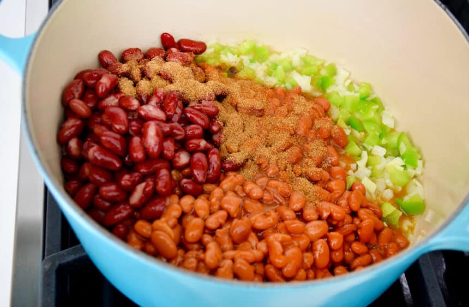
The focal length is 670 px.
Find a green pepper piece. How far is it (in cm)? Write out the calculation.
Position in the image: (412, 205)
Edge pixels: (396, 202), (424, 206)
Size in pixels = √((424 − 396)² + (206 − 202)²) = 28 px
True size ≈ 1.7 cm
Distance from the camera = focal length × true size ÷ size in pixels = 670 × 1.7 ÷ 28 = 40.7 cm
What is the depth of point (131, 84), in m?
0.392
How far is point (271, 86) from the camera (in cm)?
44.7
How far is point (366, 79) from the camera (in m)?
0.452
